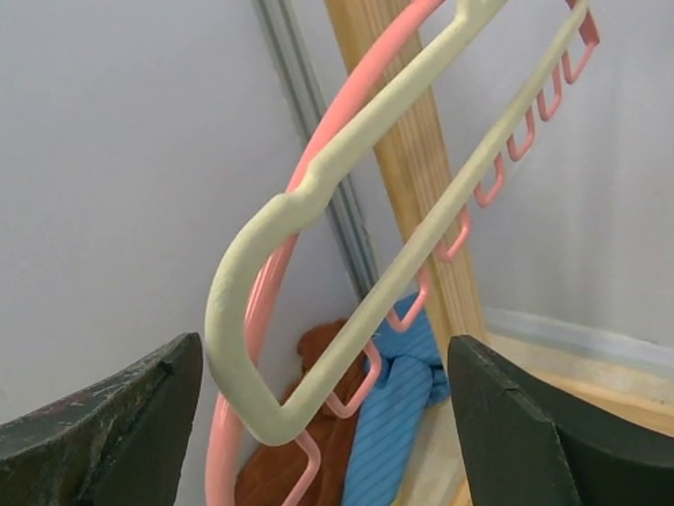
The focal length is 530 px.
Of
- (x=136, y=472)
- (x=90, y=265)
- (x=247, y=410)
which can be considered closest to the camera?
(x=136, y=472)

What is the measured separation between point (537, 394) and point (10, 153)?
1.457ft

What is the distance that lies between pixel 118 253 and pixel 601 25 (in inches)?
18.87

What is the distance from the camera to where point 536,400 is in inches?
3.77

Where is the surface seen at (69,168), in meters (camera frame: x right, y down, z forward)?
(-0.228, -0.072, 0.455)

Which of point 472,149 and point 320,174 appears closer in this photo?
point 320,174

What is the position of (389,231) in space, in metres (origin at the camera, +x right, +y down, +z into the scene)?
(0.077, -0.031, 0.774)

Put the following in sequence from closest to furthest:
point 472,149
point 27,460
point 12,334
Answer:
point 27,460
point 12,334
point 472,149

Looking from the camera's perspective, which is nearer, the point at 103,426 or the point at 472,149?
the point at 103,426

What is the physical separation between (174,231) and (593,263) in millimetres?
473

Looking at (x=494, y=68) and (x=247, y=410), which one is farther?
(x=494, y=68)

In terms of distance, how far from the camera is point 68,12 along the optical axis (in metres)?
0.443

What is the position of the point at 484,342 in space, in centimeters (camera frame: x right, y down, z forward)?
(11.6, 7.0, 41.3)

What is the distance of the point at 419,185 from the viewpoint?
29.4cm

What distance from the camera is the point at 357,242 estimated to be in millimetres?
797

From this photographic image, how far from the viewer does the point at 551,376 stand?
0.592 m

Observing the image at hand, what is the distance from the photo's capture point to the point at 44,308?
450mm

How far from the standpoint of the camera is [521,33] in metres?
0.508

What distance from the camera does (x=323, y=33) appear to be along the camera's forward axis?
61.7 cm

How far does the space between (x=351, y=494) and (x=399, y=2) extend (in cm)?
46.6

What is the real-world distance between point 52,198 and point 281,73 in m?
0.317

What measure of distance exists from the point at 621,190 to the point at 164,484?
0.551m

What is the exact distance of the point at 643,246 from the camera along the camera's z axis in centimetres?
56.6
